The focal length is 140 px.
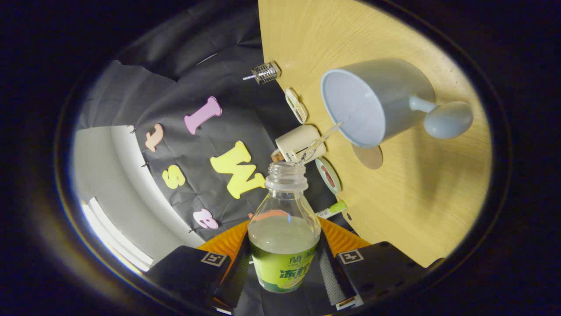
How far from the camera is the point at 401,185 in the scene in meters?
0.188

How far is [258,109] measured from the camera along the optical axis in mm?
737

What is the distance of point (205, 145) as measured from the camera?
807 mm

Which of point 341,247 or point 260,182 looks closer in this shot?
point 341,247

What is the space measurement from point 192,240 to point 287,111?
1737 millimetres

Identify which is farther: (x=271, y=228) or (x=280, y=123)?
(x=280, y=123)

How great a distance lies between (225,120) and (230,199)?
0.598 meters

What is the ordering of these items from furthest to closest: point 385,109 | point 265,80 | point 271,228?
point 265,80, point 271,228, point 385,109

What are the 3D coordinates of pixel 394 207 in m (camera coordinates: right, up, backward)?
(0.248, -0.120, -0.228)

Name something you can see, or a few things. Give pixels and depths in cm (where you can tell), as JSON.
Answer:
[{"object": "table", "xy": [407, 193]}, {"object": "bottle", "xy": [284, 228], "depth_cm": 9.4}, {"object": "cup", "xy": [372, 103]}]

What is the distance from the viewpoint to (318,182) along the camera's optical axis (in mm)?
844

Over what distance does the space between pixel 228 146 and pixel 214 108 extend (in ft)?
0.969

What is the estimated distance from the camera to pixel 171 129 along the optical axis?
77.2cm

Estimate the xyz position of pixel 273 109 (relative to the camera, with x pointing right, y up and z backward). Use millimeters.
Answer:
(-63, 324, -736)

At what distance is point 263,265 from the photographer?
9.2 cm

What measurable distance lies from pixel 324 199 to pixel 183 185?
1036mm

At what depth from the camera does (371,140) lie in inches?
3.56

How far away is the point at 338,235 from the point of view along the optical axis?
93mm
